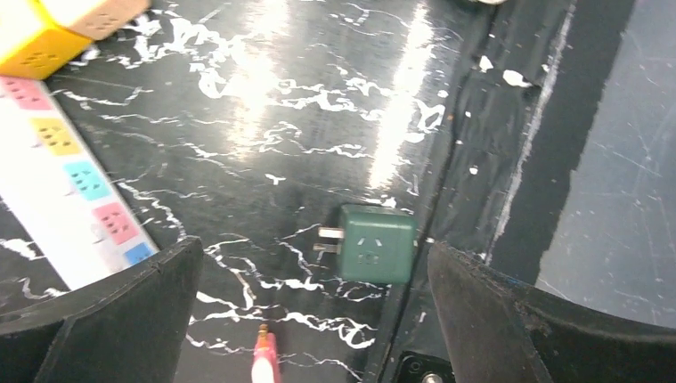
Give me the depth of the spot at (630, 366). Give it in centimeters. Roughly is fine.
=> 5 centimetres.
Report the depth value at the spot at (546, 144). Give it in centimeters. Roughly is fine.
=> 37 centimetres.
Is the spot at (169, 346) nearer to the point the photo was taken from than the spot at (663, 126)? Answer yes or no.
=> Yes.
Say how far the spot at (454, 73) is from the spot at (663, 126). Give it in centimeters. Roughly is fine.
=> 21 centimetres.
